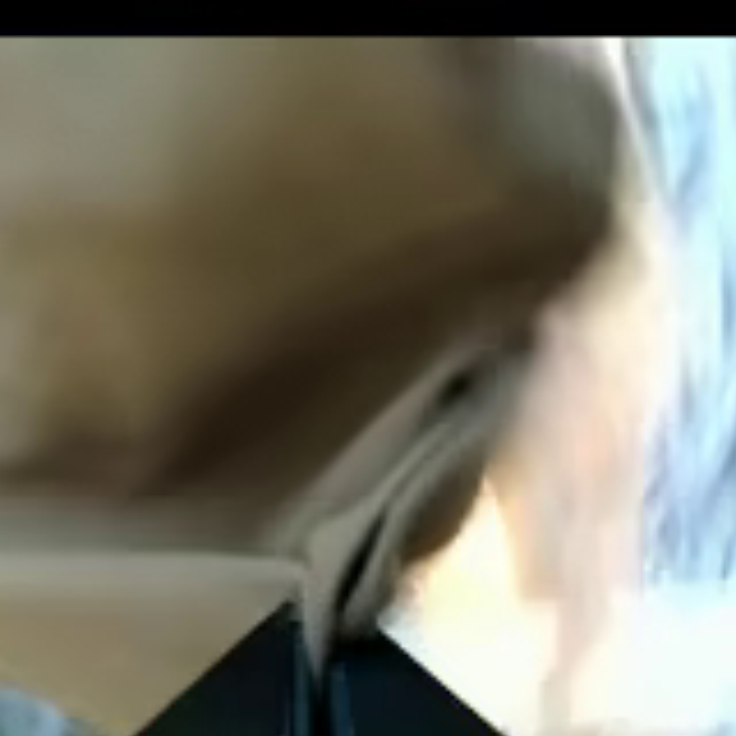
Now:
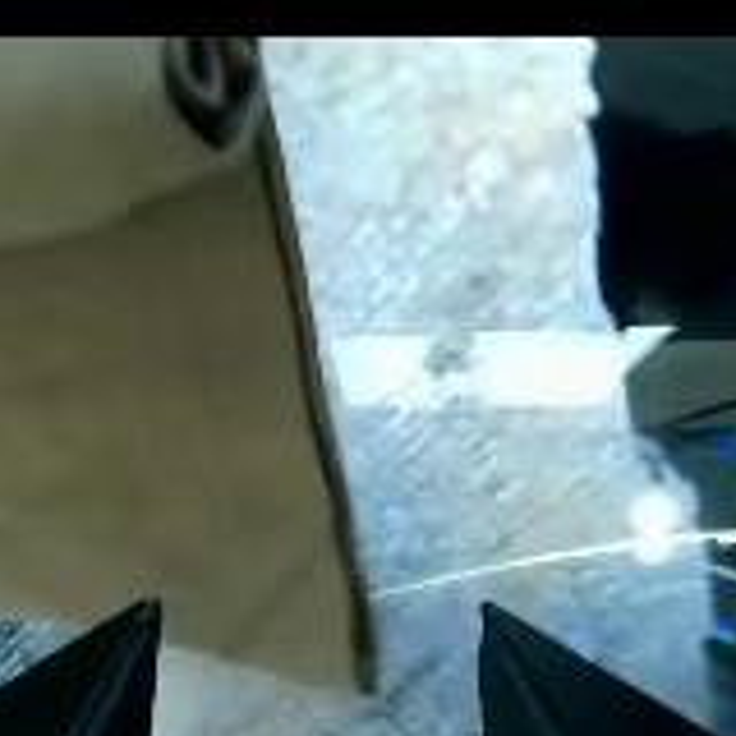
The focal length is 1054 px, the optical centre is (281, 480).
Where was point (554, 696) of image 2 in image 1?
on the gripper
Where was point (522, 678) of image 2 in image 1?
on the gripper
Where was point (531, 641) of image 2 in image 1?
on the gripper
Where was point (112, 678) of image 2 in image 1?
on the gripper
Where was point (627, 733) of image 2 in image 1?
on the gripper
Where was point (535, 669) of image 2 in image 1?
on the gripper
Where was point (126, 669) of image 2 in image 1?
on the gripper
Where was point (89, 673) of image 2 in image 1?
on the gripper
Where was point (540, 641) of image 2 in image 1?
on the gripper
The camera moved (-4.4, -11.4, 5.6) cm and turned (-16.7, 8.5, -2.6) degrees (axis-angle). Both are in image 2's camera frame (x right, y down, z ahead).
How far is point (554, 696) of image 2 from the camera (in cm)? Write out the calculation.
In image 1: it moves with the camera, so can't triangulate
Depth by eye ≈ 13.1 cm
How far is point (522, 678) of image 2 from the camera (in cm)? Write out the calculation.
In image 1: it moves with the camera, so can't triangulate
Depth by eye ≈ 13.9 cm
